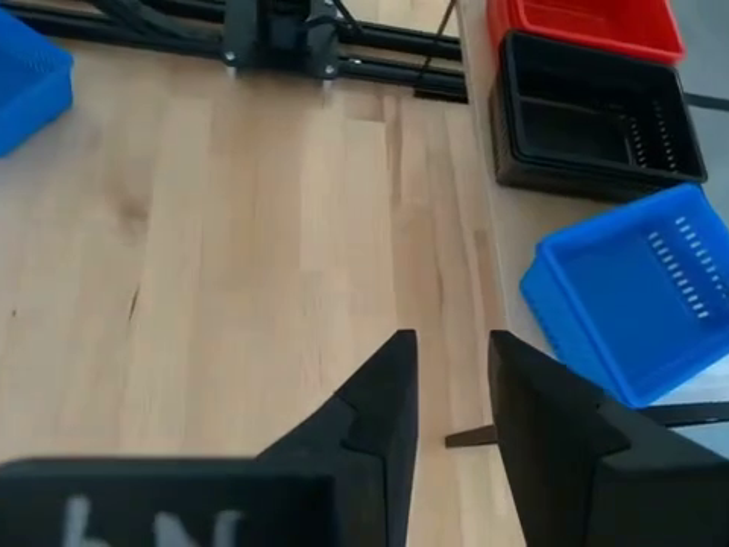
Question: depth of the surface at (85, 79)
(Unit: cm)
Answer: about 51.8 cm

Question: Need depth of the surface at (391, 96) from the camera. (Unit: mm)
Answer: about 597 mm

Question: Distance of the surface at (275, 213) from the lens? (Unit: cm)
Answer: about 50.9 cm

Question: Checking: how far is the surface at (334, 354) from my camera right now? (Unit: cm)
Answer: about 46.8 cm

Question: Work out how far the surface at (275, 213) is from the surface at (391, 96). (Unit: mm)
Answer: about 217 mm

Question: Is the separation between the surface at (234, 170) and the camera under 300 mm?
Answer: no

